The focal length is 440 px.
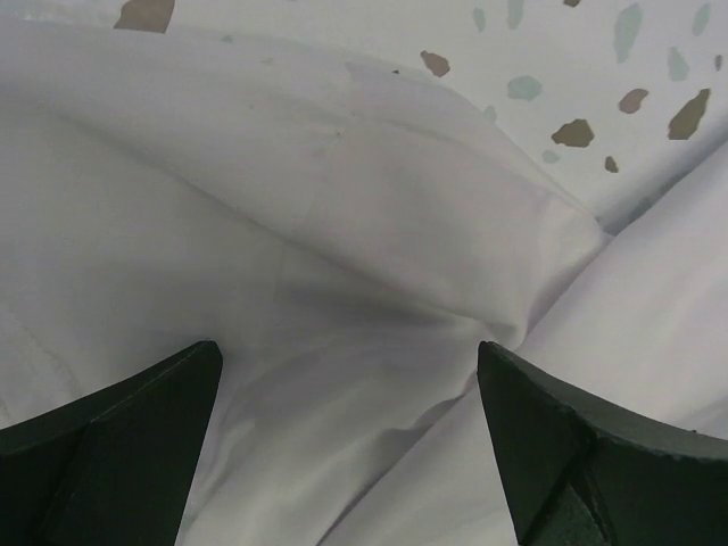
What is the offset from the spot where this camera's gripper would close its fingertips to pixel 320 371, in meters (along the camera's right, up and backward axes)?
(-0.011, -0.010, -0.015)

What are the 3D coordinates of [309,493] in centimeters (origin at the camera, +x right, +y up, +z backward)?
(-2.4, -8.3, -17.0)

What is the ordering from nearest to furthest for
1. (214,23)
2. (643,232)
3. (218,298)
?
(214,23), (218,298), (643,232)

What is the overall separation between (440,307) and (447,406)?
0.042 meters

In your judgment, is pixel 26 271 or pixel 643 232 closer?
pixel 26 271

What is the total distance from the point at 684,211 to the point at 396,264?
129 millimetres

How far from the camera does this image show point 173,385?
0.365ft

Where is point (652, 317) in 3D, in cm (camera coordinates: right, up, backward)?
(12.3, -1.8, -19.3)

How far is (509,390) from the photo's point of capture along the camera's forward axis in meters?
0.116

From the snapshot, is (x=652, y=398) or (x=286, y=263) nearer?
(x=286, y=263)

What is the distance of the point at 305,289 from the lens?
0.508ft

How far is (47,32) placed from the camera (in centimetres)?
11.5

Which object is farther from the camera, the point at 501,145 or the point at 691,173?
the point at 691,173

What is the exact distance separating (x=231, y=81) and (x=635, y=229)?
16.6cm

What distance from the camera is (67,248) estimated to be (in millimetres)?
131

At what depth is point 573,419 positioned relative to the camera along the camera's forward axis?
0.267 feet

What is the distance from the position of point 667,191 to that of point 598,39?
0.248 feet

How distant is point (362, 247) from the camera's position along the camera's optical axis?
6.01 inches

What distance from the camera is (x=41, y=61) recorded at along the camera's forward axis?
116 millimetres

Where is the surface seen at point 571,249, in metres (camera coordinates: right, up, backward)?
(0.082, 0.011, -0.181)

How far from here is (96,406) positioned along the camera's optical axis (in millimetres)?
89

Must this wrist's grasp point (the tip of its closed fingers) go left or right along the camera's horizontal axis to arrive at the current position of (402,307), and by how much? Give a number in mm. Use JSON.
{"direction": "right", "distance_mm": 19}

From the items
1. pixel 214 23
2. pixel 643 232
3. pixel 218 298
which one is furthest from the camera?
pixel 643 232

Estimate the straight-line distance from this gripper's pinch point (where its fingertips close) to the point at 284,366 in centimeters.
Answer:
2.7

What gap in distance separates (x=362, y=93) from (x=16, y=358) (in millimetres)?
137

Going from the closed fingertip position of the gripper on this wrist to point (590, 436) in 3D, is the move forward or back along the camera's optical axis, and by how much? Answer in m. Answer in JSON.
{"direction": "back", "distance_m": 0.074}

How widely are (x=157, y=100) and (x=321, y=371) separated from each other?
0.103 meters
